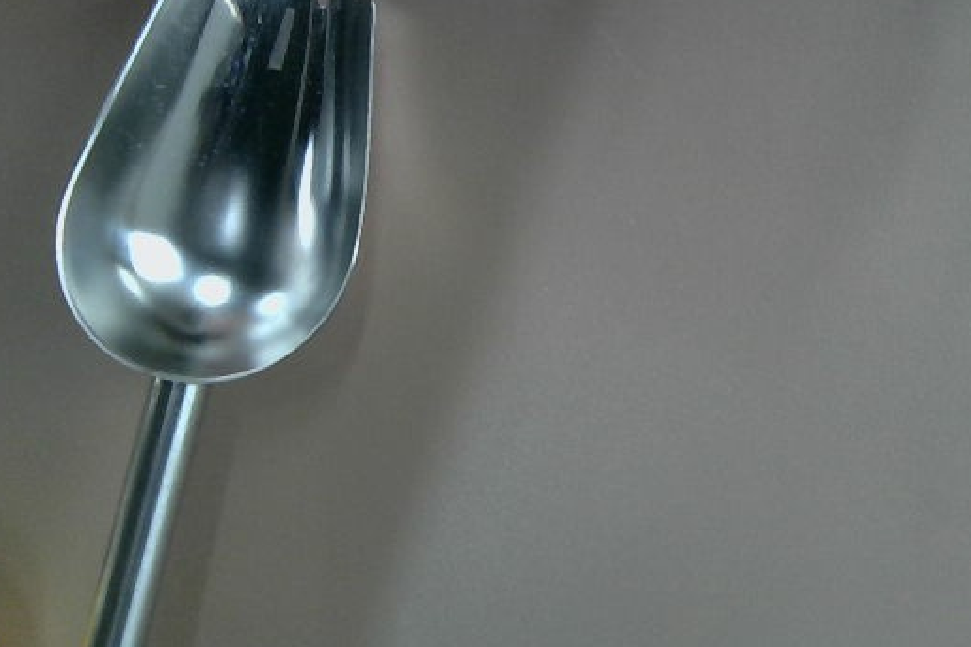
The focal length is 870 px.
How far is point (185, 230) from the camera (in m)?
0.289
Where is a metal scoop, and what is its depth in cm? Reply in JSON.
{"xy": [219, 200], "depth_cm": 29.1}
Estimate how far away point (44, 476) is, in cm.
32.9
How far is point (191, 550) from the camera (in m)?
0.328
